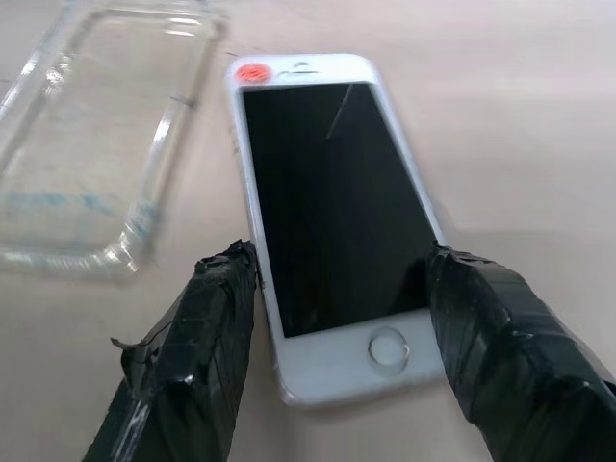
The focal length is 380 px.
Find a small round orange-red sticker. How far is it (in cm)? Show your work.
Location: (252, 72)
Endpoints: (235, 74), (270, 71)
Apparent size = √((270 − 235)² + (74 − 71)²) = 35 px
Actual size ≈ 1.3 cm
Distance from the camera = focal length × actual size / apparent size = 380 × 1.3 / 35 = 14.1 cm
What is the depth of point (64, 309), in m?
0.100
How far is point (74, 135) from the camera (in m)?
0.132
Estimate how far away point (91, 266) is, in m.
0.106
